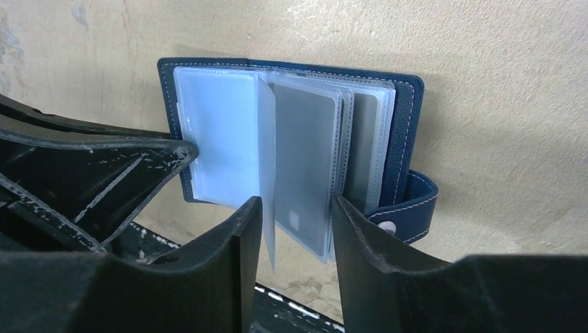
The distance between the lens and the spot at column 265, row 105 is 16 centimeters.
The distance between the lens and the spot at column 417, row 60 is 14 centimeters.
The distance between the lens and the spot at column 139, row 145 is 17 centimeters.
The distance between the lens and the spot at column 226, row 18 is 17 centimeters.
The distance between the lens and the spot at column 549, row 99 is 12 centimeters.
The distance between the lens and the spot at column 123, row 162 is 17 centimeters.
